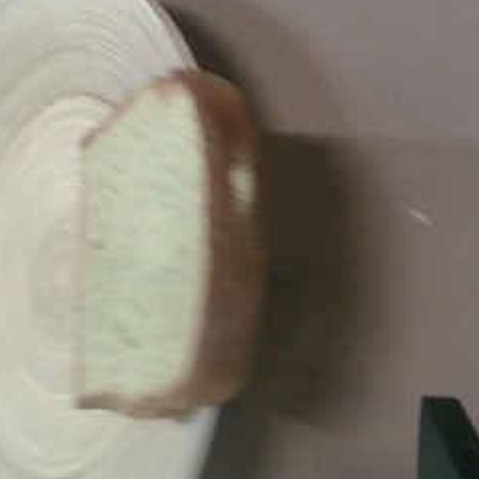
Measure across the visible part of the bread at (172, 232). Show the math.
Physical span ≈ 10.4 cm
Opposite edges: (168, 413), (177, 71)
Span in the image = √((177 - 168)² + (413 - 71)²) = 342 px
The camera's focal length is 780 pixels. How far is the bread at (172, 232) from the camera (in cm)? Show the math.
Distance from the camera = focal length · physical span / span in the image = 780 · 10.4 / 342 = 23.7 cm
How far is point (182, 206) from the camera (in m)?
0.229
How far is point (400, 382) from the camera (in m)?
0.250
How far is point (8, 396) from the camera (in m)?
0.383
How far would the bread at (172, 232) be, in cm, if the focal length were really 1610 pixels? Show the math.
Distance from the camera = focal length · physical span / span in the image = 1610 · 10.4 / 342 = 49.0 cm
